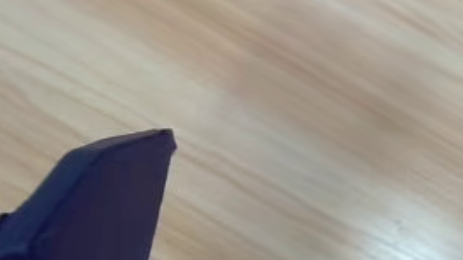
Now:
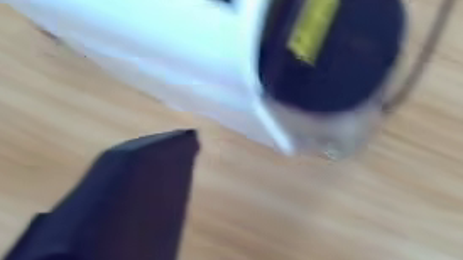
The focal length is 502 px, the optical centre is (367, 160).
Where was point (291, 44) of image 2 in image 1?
out of view
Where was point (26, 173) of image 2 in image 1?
out of view
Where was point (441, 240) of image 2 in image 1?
out of view
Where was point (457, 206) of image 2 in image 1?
out of view
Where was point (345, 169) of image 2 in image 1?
out of view
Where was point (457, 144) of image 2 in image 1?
out of view
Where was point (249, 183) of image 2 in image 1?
out of view
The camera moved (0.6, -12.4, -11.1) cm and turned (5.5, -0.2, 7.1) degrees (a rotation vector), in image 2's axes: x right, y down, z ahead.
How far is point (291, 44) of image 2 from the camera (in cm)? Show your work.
Match in image 1: out of view, so can't triangulate
Depth by eye ≈ 30.0 cm
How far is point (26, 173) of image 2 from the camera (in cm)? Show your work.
Match in image 1: out of view, so can't triangulate
Depth by eye ≈ 45.2 cm
